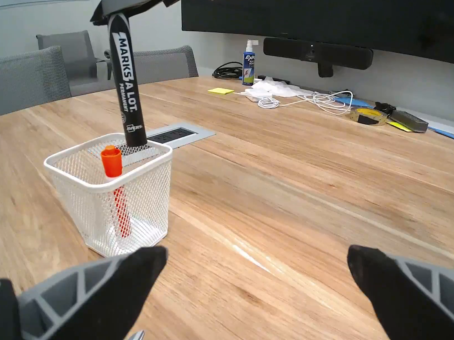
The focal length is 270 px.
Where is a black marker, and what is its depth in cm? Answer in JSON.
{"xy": [127, 78], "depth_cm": 21.9}
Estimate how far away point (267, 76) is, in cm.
136.0
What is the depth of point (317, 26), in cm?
100.0
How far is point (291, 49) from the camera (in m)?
1.081
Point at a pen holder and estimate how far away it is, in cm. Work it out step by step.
Location: (152, 197)
Edges: (66, 212), (170, 175)
Span in pixels = √((170 − 66)² + (212 − 175)²) = 110 px
Actual span ≈ 11.2 cm
Distance from the camera = focal length × actual span / span in pixels = 270 × 11.2 / 110 = 27.5 cm
